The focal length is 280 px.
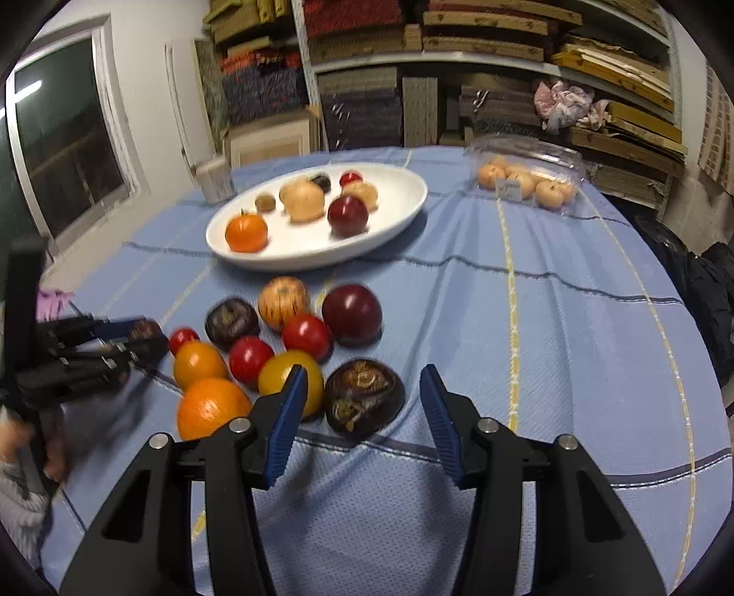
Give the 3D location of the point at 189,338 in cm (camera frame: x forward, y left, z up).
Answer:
(18.2, 13.0, -2.8)

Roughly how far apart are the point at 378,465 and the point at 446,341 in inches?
3.56

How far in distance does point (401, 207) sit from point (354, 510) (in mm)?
288

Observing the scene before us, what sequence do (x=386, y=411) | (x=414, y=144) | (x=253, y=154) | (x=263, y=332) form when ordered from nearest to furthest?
1. (x=386, y=411)
2. (x=263, y=332)
3. (x=414, y=144)
4. (x=253, y=154)

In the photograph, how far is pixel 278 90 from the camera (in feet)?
3.824

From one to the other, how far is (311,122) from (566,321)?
53.81 inches

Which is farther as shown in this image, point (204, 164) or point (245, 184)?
point (245, 184)

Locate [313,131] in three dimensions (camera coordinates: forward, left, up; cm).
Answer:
(117.1, 23.7, 82.4)

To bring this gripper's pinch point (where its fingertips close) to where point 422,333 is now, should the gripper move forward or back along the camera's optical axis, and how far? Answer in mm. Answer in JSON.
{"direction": "forward", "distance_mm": 56}

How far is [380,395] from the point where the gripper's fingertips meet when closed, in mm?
16

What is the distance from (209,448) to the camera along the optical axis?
63 mm

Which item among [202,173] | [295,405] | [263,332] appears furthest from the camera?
[202,173]

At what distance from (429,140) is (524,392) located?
1.319 meters

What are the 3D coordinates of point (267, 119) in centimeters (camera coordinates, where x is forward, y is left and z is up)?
(119.7, 49.9, 96.0)

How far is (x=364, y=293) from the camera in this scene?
0.177m

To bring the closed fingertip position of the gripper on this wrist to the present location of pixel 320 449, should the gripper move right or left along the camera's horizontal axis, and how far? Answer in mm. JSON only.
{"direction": "left", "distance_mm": 24}

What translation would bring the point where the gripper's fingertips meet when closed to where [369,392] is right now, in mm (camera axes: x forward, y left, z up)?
(10, -2, -10)

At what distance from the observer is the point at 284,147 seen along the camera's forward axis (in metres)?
1.234

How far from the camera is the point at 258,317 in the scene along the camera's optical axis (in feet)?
0.715

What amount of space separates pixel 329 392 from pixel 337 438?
0.028 m

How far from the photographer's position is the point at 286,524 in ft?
0.346

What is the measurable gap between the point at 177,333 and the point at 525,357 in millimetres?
251

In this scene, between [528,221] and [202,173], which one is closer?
[528,221]

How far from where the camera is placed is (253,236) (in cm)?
26.6

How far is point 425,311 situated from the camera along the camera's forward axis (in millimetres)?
203

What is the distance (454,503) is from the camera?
0.107 m
